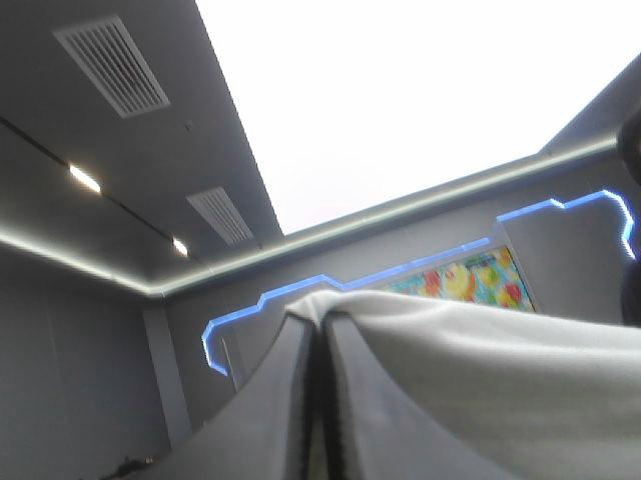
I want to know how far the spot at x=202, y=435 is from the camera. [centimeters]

6.9 cm.

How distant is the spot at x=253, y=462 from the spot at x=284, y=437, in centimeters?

0.8 cm.

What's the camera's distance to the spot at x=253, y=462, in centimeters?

6.1 cm.

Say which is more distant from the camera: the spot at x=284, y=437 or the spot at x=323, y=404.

The spot at x=323, y=404.

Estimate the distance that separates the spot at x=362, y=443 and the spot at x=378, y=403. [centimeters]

1.2 cm.

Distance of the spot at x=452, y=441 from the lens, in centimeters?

6.7 cm.

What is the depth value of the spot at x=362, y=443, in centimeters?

6.6 cm.

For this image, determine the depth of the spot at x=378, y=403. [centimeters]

7.7 cm.

